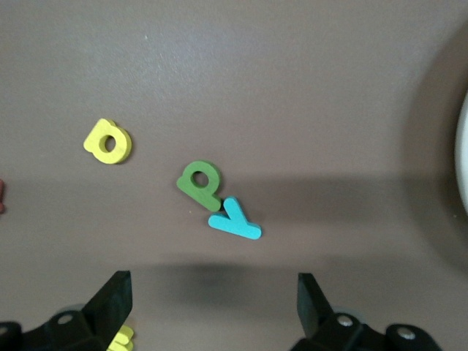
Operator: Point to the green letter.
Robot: (199, 180)
